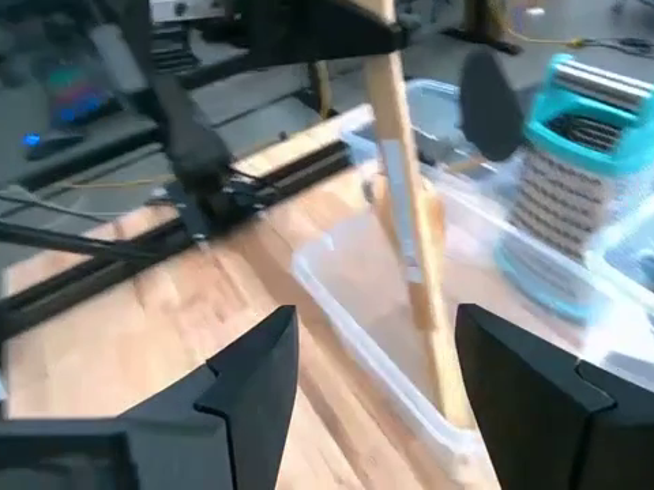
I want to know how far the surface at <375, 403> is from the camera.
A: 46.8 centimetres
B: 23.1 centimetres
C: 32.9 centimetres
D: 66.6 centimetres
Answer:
A
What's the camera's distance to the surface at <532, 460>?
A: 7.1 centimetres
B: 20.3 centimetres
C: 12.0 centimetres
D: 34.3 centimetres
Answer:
A
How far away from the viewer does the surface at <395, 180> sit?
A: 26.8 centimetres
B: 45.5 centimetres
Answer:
A
